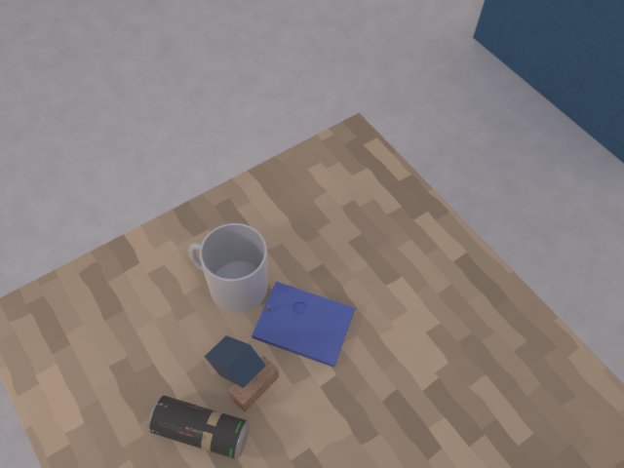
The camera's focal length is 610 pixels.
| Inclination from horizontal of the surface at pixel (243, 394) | 1° |
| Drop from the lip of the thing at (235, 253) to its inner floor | 10.8 cm |
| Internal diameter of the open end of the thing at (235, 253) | 9.3 cm |
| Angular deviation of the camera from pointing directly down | 32° |
